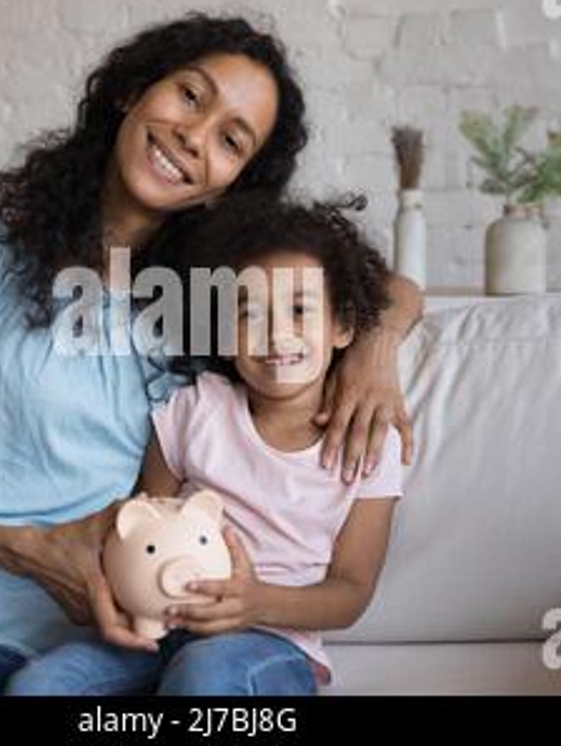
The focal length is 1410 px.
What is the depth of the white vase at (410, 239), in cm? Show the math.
Opposite edges: (418, 188), (418, 287)
True size ~ 18.1 cm
Size in the image = 287 - 188 = 99 px
Distance from the camera = focal length * true size / size in the image = 1410 * 18.1 / 99 = 257.8 cm
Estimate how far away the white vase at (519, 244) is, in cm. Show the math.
Opposite edges: (515, 205), (515, 295)
True size ~ 15.6 cm
Size in the image = 295 - 205 = 90 px
Distance from the camera = focal length * true size / size in the image = 1410 * 15.6 / 90 = 244.4 cm
